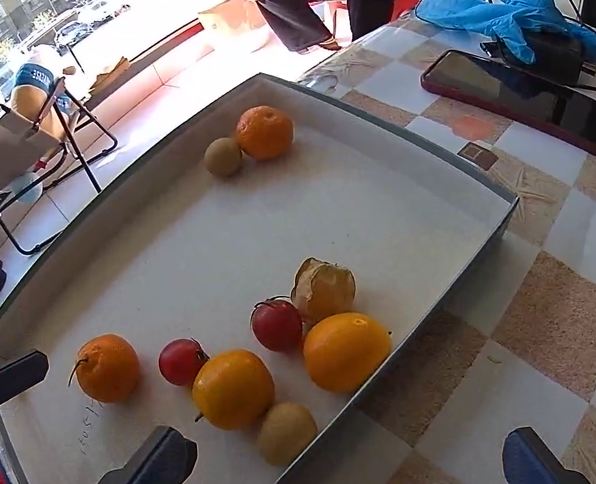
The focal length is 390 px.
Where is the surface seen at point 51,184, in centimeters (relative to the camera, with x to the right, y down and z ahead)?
(-106.6, -30.0, 142.0)

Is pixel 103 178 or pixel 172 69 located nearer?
pixel 103 178

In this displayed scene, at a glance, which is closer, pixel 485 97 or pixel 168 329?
pixel 168 329

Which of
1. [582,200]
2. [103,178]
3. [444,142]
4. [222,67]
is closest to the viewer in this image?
[582,200]

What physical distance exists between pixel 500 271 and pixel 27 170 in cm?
135.5

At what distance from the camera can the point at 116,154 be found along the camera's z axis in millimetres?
1397

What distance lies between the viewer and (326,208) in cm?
22.7

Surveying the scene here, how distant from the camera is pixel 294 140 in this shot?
0.877 feet

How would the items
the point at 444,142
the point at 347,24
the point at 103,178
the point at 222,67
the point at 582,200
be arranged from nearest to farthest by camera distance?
the point at 582,200 < the point at 444,142 < the point at 103,178 < the point at 347,24 < the point at 222,67

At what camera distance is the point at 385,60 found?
32.5 cm

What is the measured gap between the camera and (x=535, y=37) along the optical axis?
0.27m

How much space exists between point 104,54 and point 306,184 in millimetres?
1856

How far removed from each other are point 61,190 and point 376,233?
61.84 inches

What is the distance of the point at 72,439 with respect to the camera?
17.4 cm

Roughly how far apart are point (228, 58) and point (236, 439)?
5.894 ft

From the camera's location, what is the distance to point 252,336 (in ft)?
0.62

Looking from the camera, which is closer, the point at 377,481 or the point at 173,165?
the point at 377,481

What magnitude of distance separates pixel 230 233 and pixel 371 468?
151 millimetres

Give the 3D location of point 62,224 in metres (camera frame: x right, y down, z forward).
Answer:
(-0.869, -0.106, 1.241)

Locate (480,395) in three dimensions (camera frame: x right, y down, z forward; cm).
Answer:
(8.2, 6.7, 15.0)

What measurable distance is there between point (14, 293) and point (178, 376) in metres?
0.15

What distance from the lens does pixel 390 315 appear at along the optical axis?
0.18m

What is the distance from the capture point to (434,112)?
0.893 ft
